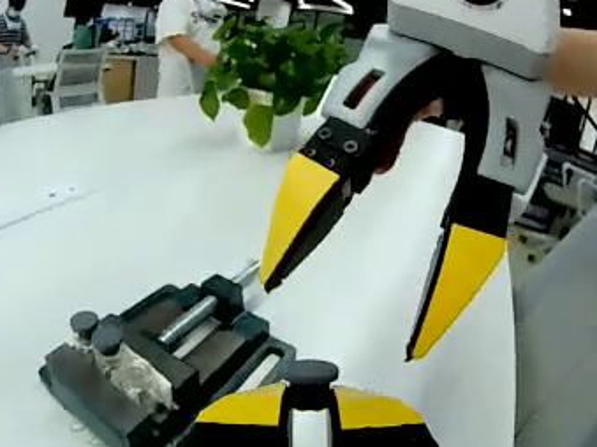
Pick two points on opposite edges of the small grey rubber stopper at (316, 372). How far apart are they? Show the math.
Physical size ≈ 1.7 cm
Edge pixels: (286, 372), (337, 372)
Size in pixels = 337 − 286 = 51 px
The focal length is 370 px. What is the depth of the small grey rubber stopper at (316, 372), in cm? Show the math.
Distance from the camera = focal length × physical size / size in pixels = 370 × 1.7 / 51 = 12.3 cm
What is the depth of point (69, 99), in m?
2.486
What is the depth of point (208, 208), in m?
0.488
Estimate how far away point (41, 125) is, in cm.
77.9
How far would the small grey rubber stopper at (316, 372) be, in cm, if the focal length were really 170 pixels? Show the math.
Distance from the camera = focal length × physical size / size in pixels = 170 × 1.7 / 51 = 5.7 cm
